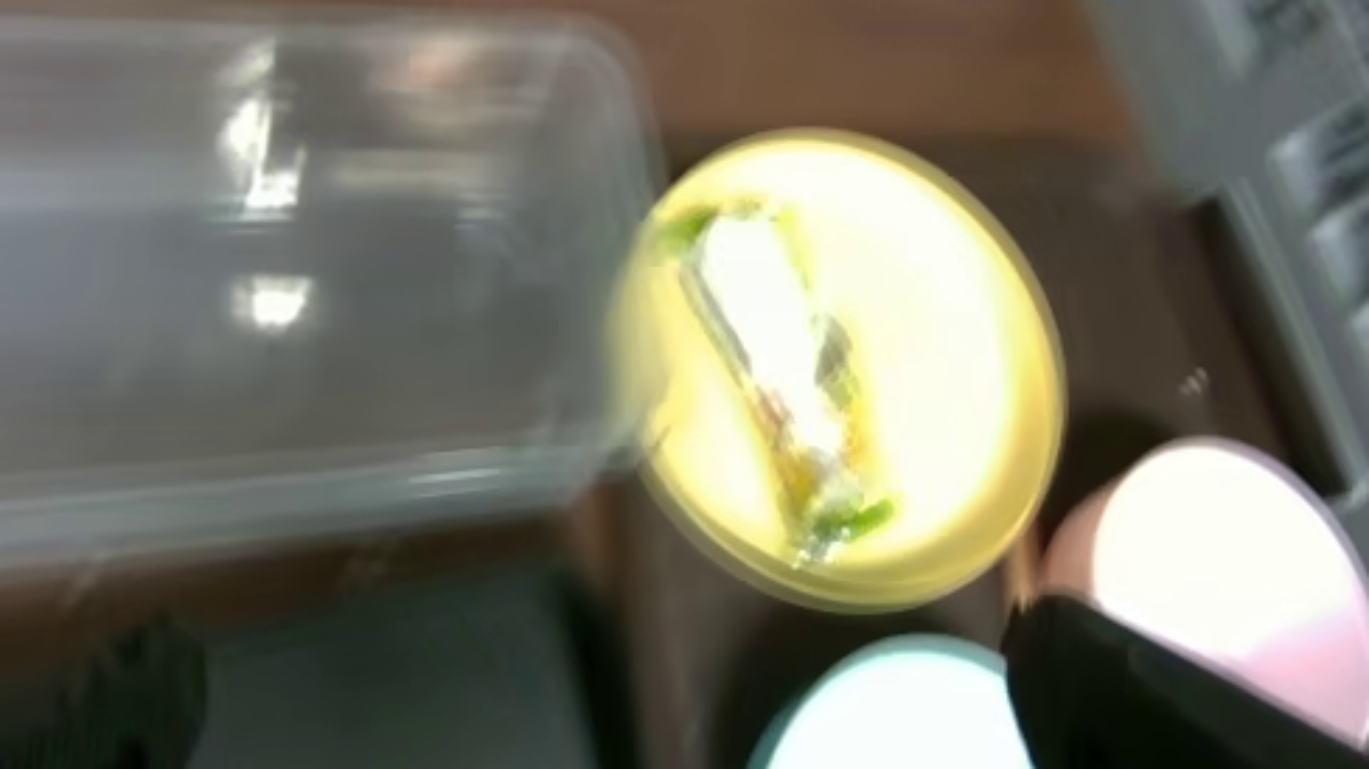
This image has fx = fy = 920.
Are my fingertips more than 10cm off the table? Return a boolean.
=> True
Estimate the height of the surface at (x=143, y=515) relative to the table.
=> 1.7cm
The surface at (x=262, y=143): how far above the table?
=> 3.0cm
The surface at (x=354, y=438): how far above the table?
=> 0.0cm
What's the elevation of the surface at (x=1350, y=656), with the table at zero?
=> 4.3cm
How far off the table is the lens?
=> 32.4cm
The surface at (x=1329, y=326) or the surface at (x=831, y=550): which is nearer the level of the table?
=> The surface at (x=831, y=550)
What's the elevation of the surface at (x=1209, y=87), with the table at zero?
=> 4.2cm
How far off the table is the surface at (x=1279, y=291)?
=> 3.3cm
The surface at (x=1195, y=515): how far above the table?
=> 2.3cm
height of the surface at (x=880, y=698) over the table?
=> 2.2cm
